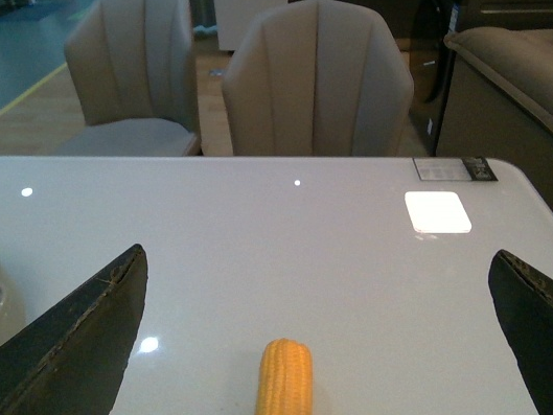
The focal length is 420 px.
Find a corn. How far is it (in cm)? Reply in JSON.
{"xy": [283, 375], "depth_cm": 37.5}
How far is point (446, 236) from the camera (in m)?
0.638
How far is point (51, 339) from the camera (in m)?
0.068
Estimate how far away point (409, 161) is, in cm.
84.4
